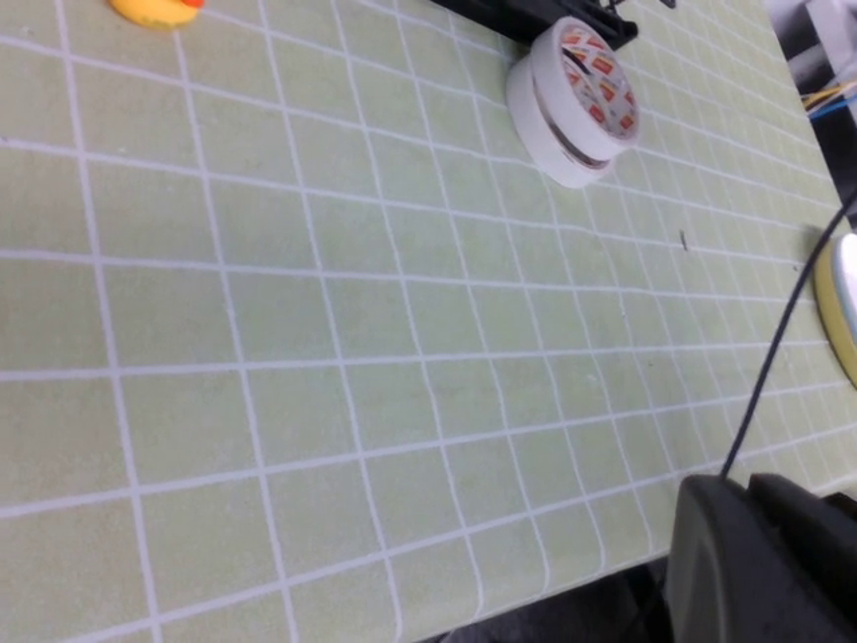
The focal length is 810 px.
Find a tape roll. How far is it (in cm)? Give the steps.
Pixel: (552, 150)
Endpoints: (508, 81), (590, 181)
Size in the image = sqrt((590 - 508)^2 + (181 - 81)^2) = 129 px
Physical size ≈ 8.2 cm
Distance from the camera = focal length * physical size / size in the image = 810 * 8.2 / 129 = 51.5 cm
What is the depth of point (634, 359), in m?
0.50
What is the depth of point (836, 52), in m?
1.24
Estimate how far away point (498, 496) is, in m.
0.37
